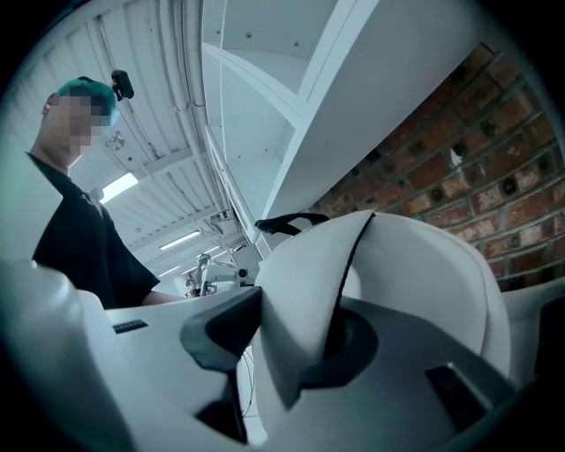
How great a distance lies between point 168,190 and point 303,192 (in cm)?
273.3

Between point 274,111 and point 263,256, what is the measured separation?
0.660 meters

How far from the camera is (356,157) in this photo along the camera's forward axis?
25.9 cm

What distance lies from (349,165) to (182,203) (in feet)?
10.635

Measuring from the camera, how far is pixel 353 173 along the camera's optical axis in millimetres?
385

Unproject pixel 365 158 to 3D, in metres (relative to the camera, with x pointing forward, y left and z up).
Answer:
(0.329, -0.244, 0.187)

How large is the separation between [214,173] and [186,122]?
0.950m

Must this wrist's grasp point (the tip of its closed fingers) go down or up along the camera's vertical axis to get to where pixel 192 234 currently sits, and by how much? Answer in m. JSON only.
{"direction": "down", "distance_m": 0.260}

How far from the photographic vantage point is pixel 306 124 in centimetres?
10.6

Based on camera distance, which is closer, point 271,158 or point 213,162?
point 271,158

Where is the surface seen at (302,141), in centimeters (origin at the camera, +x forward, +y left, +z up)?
(12.6, -2.2, 8.4)

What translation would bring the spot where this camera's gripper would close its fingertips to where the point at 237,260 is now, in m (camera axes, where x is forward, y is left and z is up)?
(2.502, 0.899, -0.731)

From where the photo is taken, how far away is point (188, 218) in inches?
119.82

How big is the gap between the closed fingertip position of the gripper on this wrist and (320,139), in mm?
161

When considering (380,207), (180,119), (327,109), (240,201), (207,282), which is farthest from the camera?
(180,119)

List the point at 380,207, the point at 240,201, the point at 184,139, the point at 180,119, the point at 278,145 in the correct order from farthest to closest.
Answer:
the point at 184,139
the point at 180,119
the point at 278,145
the point at 240,201
the point at 380,207

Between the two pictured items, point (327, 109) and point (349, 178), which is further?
point (349, 178)

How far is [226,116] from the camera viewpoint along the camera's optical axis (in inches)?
12.65

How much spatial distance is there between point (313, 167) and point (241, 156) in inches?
17.05

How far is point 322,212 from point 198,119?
147.0 cm

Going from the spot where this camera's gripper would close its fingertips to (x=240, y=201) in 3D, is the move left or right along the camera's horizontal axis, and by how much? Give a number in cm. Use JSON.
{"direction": "left", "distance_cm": 14.7}

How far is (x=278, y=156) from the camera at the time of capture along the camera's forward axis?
59.5cm

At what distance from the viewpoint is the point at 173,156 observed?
1.409 metres

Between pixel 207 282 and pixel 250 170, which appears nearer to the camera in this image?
pixel 207 282

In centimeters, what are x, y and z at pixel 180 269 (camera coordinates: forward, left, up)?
(397.6, 360.5, -168.6)

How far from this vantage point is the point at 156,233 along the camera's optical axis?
2.687 metres

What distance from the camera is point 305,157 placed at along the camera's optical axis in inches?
6.32
